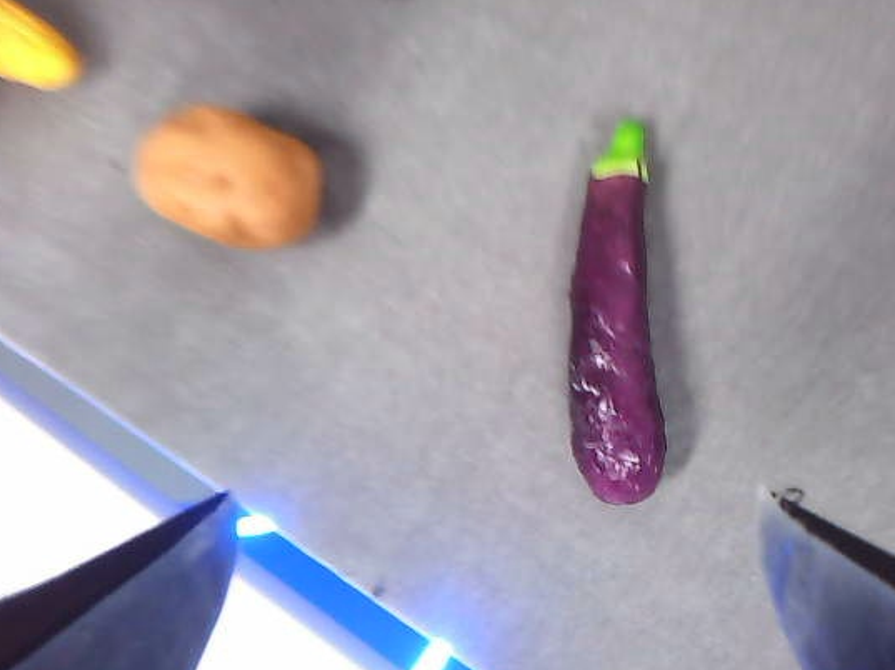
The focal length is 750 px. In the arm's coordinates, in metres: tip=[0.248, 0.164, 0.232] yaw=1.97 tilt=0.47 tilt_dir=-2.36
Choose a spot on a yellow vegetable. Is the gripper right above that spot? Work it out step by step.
Yellow vegetable: pixel (12, 42)
Going straight down, the gripper lands at: (588, 456)
Error right in the picture ≈ -0.295 m
Error up in the picture ≈ 0.205 m
Picture right, in the arm's axes = (cos(yaw), sin(yaw)) = (cos(1.97), sin(1.97)) = (-0.389, 0.921)
Picture up, in the arm's axes = (-sin(yaw), cos(yaw)) = (-0.921, -0.389)
Move = error right * picture right + error up * picture up = -0.295 * (-0.389, 0.921) + 0.205 * (-0.921, -0.389) = (-0.074, -0.351) m
Goal = tip + move = (0.248, 0.164) + (-0.074, -0.351) = (0.174, -0.187) m
Length of the move = sqrt((-0.074)^2 + (-0.351)^2) = 0.359 m
Lined up (within 0.02 m)? 0.359 >= 0.02, so no
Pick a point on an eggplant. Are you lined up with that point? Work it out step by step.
Eggplant: pixel (615, 409)
Going straight down, the gripper lands at: (588, 456)
Error right in the picture ≈ 0.011 m
Error up in the picture ≈ 0.020 m
Picture right, in the arm's axes = (cos(yaw), sin(yaw)) = (cos(1.97), sin(1.97)) = (-0.389, 0.921)
Picture up, in the arm's axes = (-sin(yaw), cos(yaw)) = (-0.921, -0.389)
Move = error right * picture right + error up * picture up = 0.011 * (-0.389, 0.921) + 0.020 * (-0.921, -0.389) = (-0.023, 0.002) m
Goal = tip + move = (0.248, 0.164) + (-0.023, 0.002) = (0.225, 0.166) m
Length of the move = sqrt((-0.023)^2 + 0.002^2) = 0.023 m
Lined up (within 0.02 m)? 0.023 >= 0.02, so no
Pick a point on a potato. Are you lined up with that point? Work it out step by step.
Potato: pixel (240, 184)
Going straight down, the gripper lands at: (588, 456)
Error right in the picture ≈ -0.152 m
Error up in the picture ≈ 0.117 m
Picture right, in the arm's axes = (cos(yaw), sin(yaw)) = (cos(1.97), sin(1.97)) = (-0.389, 0.921)
Picture up, in the arm's axes = (-sin(yaw), cos(yaw)) = (-0.921, -0.389)
Move = error right * picture right + error up * picture up = -0.152 * (-0.389, 0.921) + 0.117 * (-0.921, -0.389) = (-0.049, -0.186) m
Goal = tip + move = (0.248, 0.164) + (-0.049, -0.186) = (0.199, -0.022) m
Length of the move = sqrt((-0.049)^2 + (-0.186)^2) = 0.192 m
Lined up (within 0.02 m)? 0.192 >= 0.02, so no
